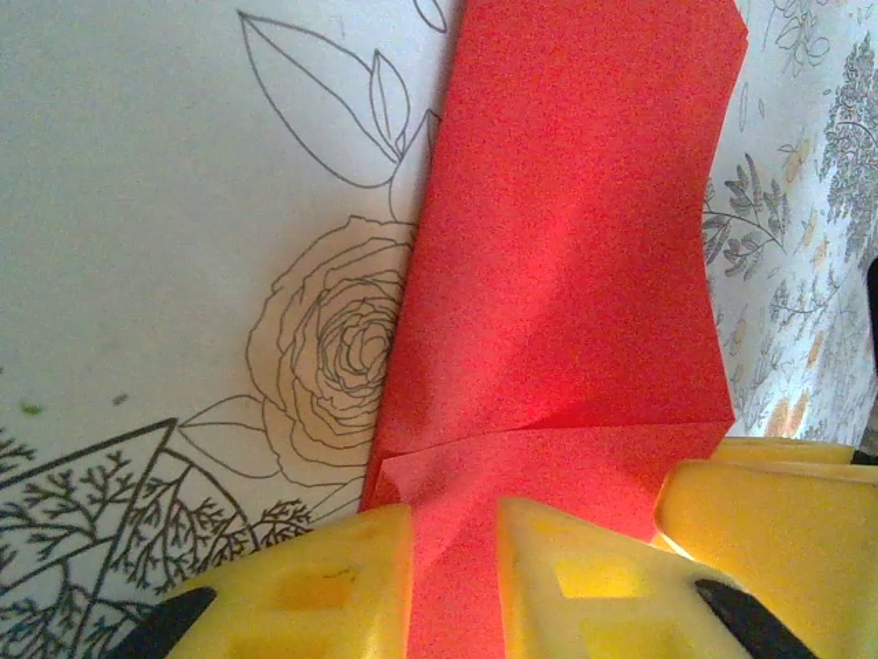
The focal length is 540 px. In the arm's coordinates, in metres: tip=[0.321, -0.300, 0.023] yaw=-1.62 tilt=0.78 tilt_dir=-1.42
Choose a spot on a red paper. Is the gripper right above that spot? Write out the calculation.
Red paper: pixel (556, 376)
Where the gripper would land: (433, 513)
Gap right in the image ≈ 0.034 m
Gap up in the image ≈ 0.017 m
Image right, in the arm's axes = (cos(yaw), sin(yaw)) = (cos(-1.62), sin(-1.62)) = (-0.049, -0.999)
Image up, in the arm's axes = (-sin(yaw), cos(yaw)) = (0.999, -0.049)
Move = gap right × image right + gap up × image up = 0.034 × (-0.049, -0.999) + 0.017 × (0.999, -0.049) = (0.015, -0.035) m
Goal = tip + move = (0.321, -0.300) + (0.015, -0.035) = (0.336, -0.335) m
Length of the move = √(0.015² + (-0.035)²) = 0.038 m
Lined up (within 0.02 m)? 0.038 ≥ 0.02, so no
